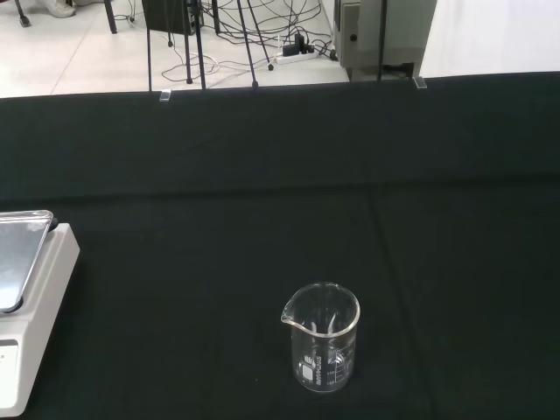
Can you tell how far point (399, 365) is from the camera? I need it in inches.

Maybe 22.3 in.

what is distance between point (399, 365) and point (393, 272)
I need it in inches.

Around 5.3 in.

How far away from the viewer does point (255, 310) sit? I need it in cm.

62.8 cm from the camera.

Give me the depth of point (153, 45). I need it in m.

Somewhere near 2.776 m.

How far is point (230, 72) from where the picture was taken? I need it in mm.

Roughly 2549 mm.

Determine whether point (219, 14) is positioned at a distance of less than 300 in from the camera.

Yep.

